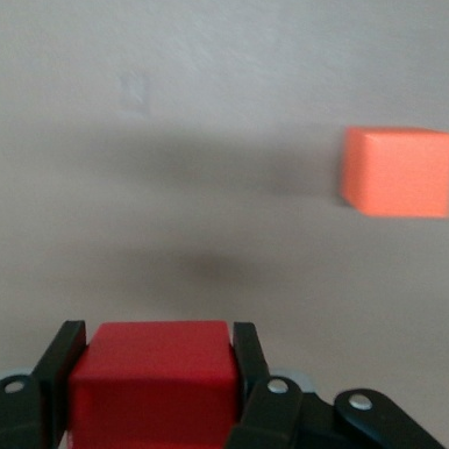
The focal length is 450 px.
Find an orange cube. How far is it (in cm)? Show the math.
Location: (398, 169)
Endpoints: (397, 217), (401, 128)
Size in pixels = √((401 - 397)² + (217 - 128)²) = 89 px
Actual size ≈ 5.2 cm
Depth = focal length × actual size / size in pixels = 450 × 5.2 / 89 = 26.3 cm
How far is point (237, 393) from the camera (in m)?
0.123
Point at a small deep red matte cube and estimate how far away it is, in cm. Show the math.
Location: (152, 385)
Endpoints: (69, 385), (237, 385)
Size in pixels = 237 - 69 = 168 px
Actual size ≈ 4.7 cm
Depth = focal length × actual size / size in pixels = 450 × 4.7 / 168 = 12.6 cm
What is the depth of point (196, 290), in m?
0.335
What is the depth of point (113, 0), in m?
0.304
